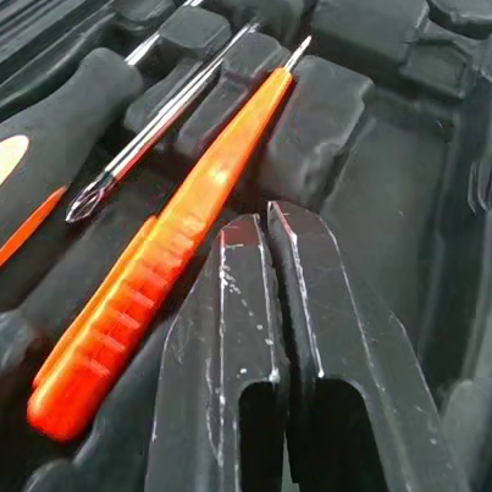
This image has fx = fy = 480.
How wide does the thin orange tester screwdriver measure? 1.2 cm
